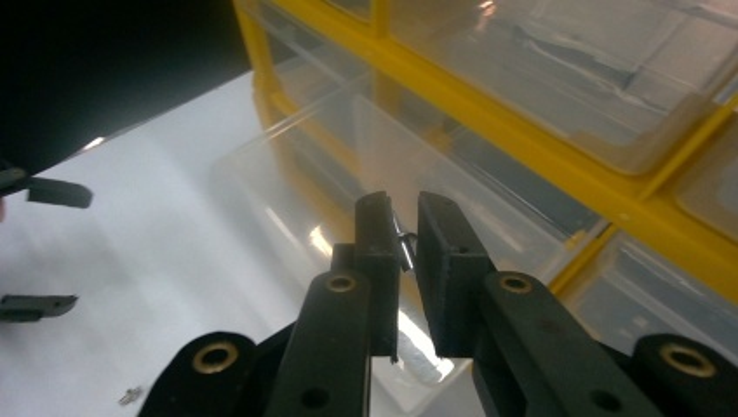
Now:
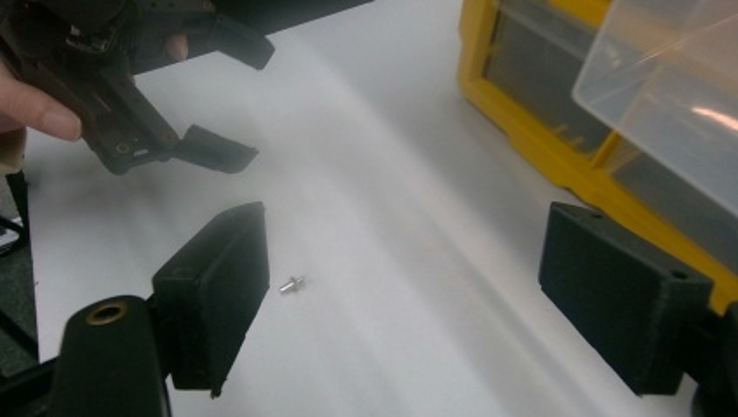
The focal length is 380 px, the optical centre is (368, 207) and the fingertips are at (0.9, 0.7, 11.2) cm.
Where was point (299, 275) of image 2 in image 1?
[136, 386]
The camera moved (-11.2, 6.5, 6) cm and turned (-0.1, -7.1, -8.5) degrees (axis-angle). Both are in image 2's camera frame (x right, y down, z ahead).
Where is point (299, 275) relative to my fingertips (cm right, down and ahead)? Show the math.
In image 1: (136, 386)
Lens distortion: small
Corrected for the turn = (136, 386) rotated by (0.1, 7.1, 8.5) degrees = (175, 343)
Disparity in x = 175 - 299 = -124 px
Pixels from centre = 175 - 368 = -193 px
Depth = (focal length × move right - pixels from centre × move ahead) / disparity = (380 × (-11.2) - (-193) × 6) / (-124) = (-4256 - (-1158)) / (-124) = -3098 / (-124) = 25.0 cm
Right of the camera = (x - centre x) × depth / focal length = (299 - 368) × 25.0 / 380 = -4.5 cm
Down from the camera = (y - centre y) × depth / focal length = (275 - 207) × 25.0 / 380 = 4.5 cm
From the fingertips = (right, down, depth) - fingertips = (-4.5, 4.5, 25.0) - (0.9, 0.7, 11.2) = (-5.4, 3.8, 13.8) cm
Would the fingertips close on that exact spot? no
